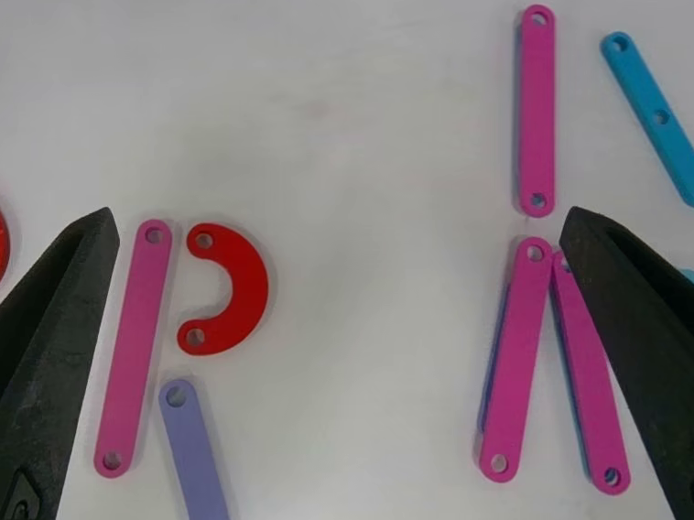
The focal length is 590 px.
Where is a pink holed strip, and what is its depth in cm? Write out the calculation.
Pixel: (503, 428)
Endpoints: (494, 481), (535, 237)
Size in pixels = √((535 − 494)² + (481 − 237)²) = 247 px
Actual size ≈ 13.0 cm
Depth = focal length × actual size ÷ size in pixels = 590 × 13.0 ÷ 247 = 31.1 cm
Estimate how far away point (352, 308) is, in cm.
31.6
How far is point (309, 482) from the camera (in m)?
0.296
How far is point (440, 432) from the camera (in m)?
0.307
